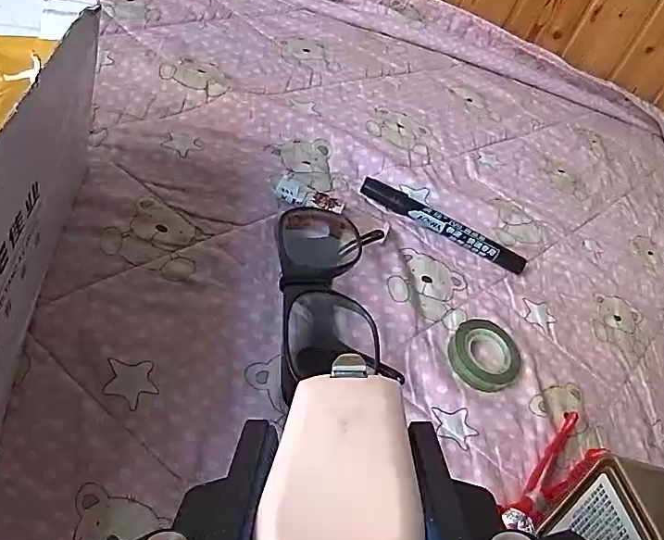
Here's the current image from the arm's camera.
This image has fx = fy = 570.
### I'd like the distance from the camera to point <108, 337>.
10.7 in

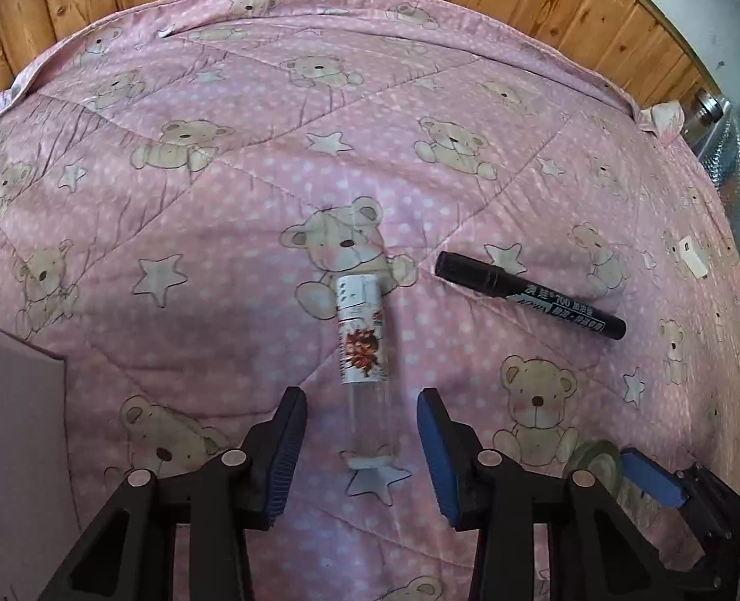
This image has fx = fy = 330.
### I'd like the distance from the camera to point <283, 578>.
3.6 in

